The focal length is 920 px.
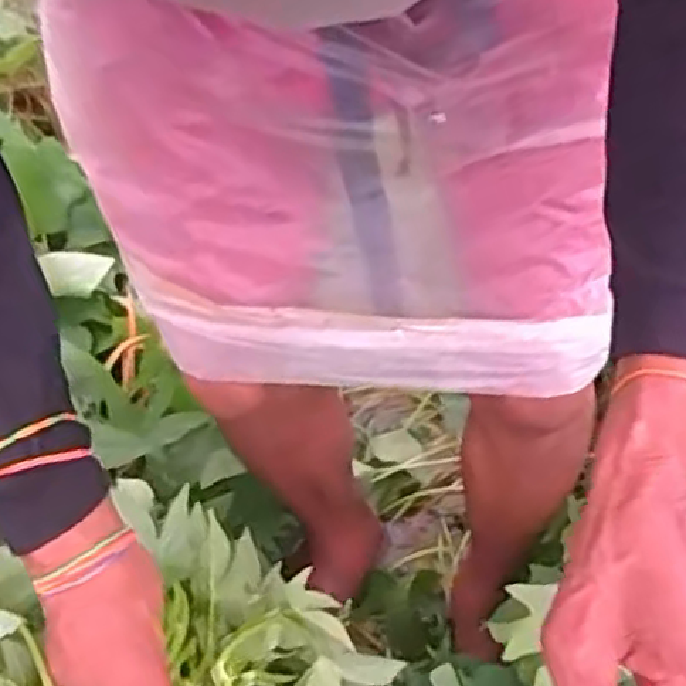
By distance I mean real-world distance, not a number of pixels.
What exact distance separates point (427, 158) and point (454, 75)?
0.05m

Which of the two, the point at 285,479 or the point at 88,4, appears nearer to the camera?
the point at 88,4

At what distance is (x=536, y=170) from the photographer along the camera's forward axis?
53.5 cm

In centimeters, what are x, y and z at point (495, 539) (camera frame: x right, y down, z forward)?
(13.2, 16.9, 77.5)

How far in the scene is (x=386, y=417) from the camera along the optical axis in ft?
3.72

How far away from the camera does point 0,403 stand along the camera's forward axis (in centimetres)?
41.0

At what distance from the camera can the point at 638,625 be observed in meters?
0.32

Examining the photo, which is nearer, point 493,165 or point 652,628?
point 652,628

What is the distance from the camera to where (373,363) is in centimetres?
59.4

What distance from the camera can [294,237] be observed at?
604 millimetres

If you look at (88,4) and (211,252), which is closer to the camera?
(88,4)

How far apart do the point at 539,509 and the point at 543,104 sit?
0.33 m

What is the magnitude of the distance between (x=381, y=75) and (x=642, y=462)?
0.967ft

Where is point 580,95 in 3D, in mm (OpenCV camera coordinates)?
(130, -133, 512)

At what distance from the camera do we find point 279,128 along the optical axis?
55.4 centimetres

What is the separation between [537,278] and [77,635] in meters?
0.33

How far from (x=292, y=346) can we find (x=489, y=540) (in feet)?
0.97

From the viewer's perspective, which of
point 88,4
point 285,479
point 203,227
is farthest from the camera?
point 285,479

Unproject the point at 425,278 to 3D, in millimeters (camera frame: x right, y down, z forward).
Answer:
(55, -41, 610)

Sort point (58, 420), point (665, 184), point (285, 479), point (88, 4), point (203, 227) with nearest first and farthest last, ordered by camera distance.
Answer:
point (665, 184) → point (58, 420) → point (88, 4) → point (203, 227) → point (285, 479)

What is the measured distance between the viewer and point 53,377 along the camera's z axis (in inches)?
16.93

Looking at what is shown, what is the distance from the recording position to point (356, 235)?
607mm

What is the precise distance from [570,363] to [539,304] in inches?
1.75
